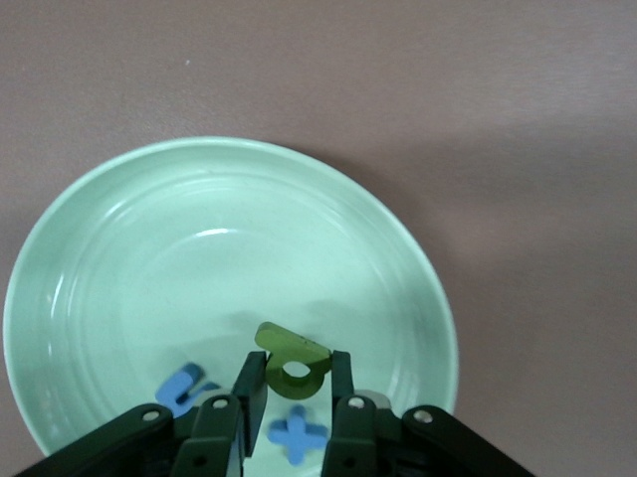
Seen from the camera, the green plate at (119, 199) lies at a depth of 16.8 centimetres.
Seen from the camera, point (177, 224) lies at a depth of 17.7 centimetres.
Seen from the camera, point (266, 153) lies at a depth of 15.0 centimetres.
Seen from the camera, point (115, 171) lies at a depth of 15.5 centimetres.
Seen from the camera, point (484, 421) lies at a depth of 19.4 centimetres.
Seen from the camera, point (311, 181) lies at a depth of 15.5 centimetres.
The 3D distance between point (311, 181) and the green plate at (119, 199) comes to 8.5 centimetres.
